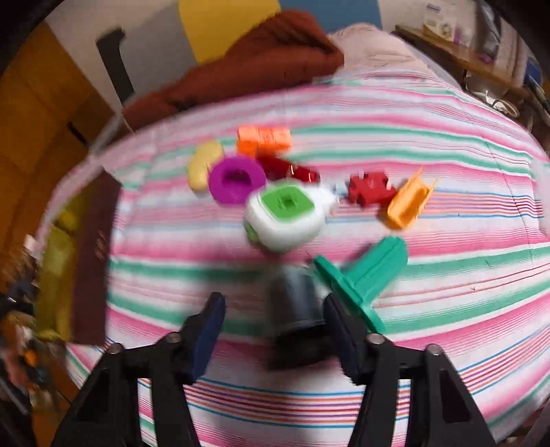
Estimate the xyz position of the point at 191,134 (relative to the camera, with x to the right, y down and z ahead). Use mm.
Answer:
(-133, -171, 292)

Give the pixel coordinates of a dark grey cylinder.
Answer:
(295,303)

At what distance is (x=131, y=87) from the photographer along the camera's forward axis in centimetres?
68.9

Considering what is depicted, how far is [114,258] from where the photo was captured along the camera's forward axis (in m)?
0.237

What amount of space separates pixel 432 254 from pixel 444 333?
0.070 m

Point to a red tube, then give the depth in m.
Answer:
[292,170], 0.189 m

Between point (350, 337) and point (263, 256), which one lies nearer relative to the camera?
point (350, 337)

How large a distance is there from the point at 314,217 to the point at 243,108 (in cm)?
25.1

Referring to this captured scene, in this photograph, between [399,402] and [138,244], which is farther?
[138,244]

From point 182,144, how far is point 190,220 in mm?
154

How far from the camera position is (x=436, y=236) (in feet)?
0.502

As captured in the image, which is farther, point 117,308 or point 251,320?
point 117,308

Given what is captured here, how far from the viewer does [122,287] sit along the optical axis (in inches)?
8.02

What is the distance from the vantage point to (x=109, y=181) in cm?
25.6

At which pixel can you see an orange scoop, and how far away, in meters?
[408, 203], 0.167 meters

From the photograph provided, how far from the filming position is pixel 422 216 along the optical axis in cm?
16.4

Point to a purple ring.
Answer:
[237,179]

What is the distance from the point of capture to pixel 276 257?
0.181 meters

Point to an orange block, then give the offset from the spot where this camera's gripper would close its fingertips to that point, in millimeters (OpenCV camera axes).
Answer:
(264, 137), offset (-10, -147, 78)

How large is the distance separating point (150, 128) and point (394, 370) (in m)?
0.531

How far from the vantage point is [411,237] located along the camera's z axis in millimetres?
160

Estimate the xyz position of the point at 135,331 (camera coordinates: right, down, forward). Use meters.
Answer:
(-0.149, 0.098, 0.178)
